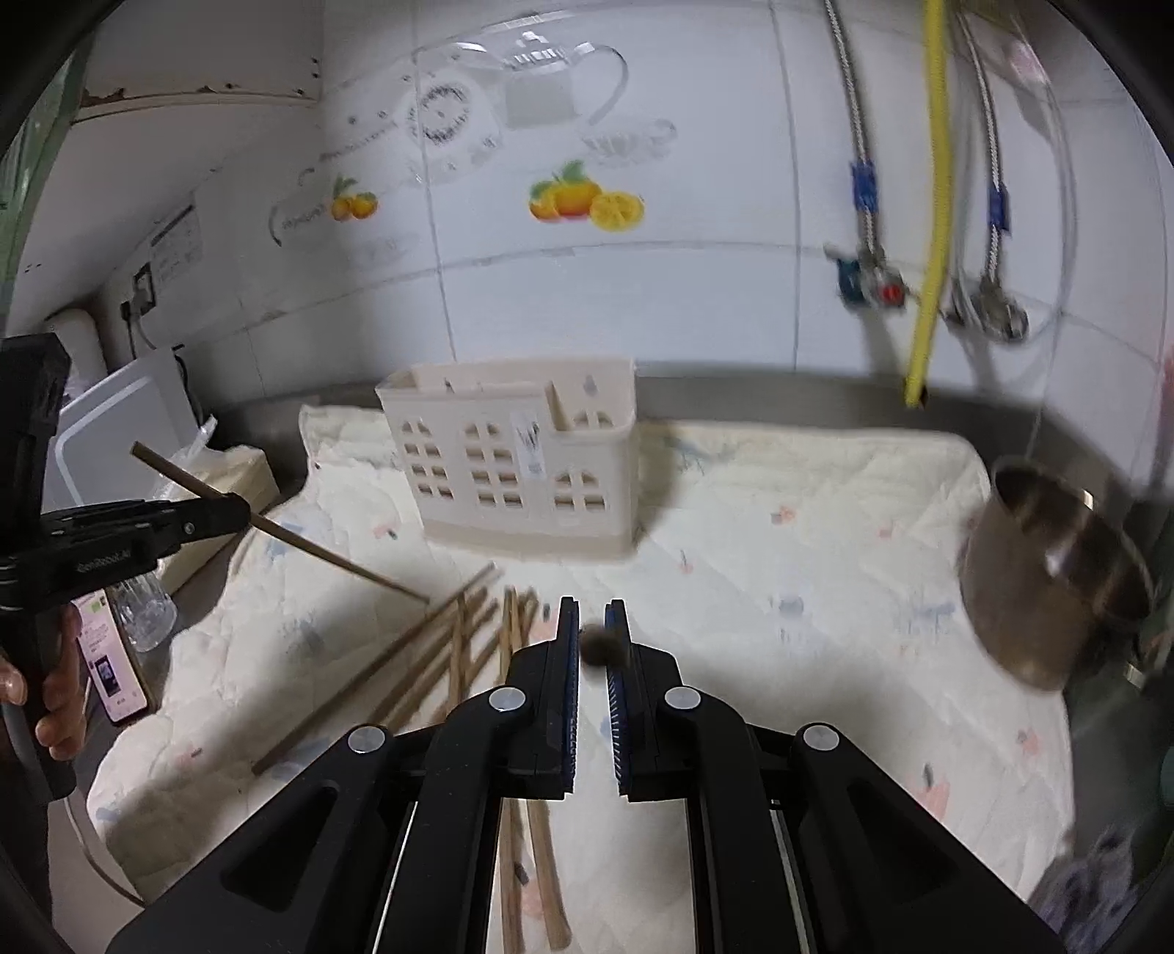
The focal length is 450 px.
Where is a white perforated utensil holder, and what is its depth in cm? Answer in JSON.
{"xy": [519, 455], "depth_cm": 29.1}
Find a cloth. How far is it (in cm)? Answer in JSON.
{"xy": [792, 571], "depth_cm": 29.9}
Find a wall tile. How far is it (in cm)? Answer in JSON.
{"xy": [642, 303], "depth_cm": 35.0}
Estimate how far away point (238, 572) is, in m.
0.335
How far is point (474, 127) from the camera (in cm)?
28.0
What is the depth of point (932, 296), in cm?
26.6
